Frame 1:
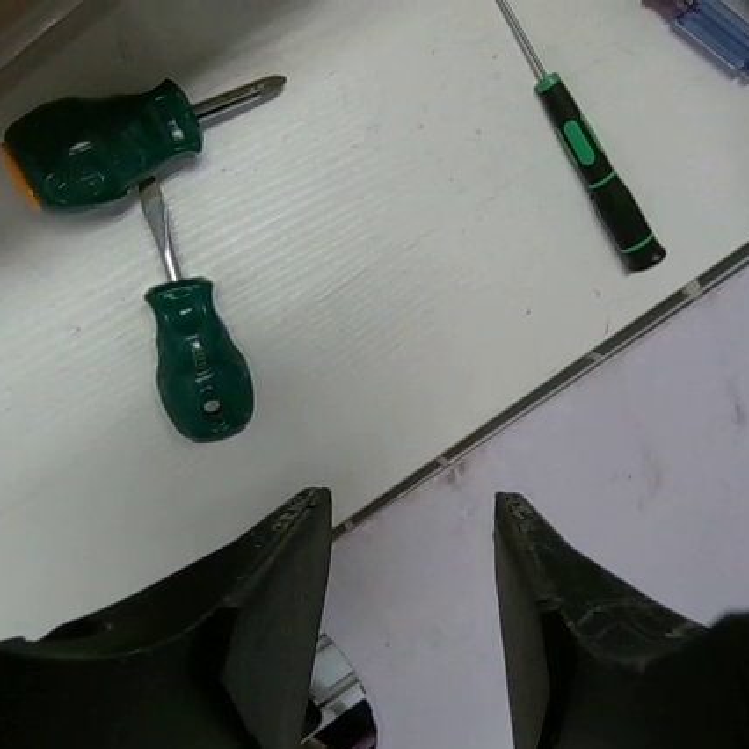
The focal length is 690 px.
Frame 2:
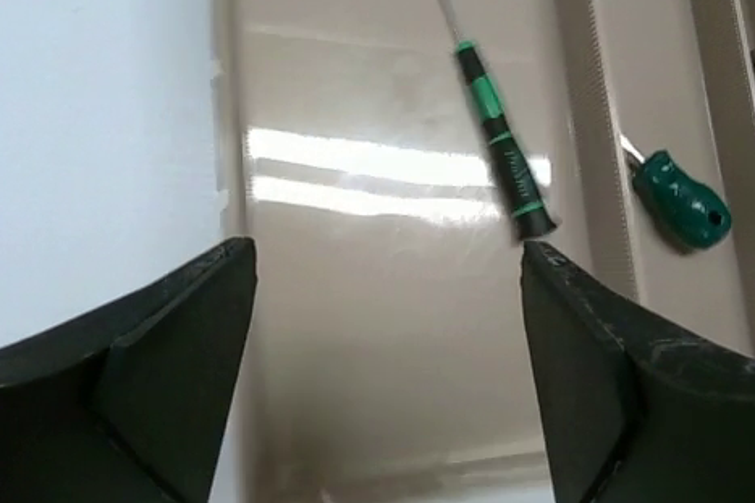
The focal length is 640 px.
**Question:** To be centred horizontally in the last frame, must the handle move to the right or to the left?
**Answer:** left

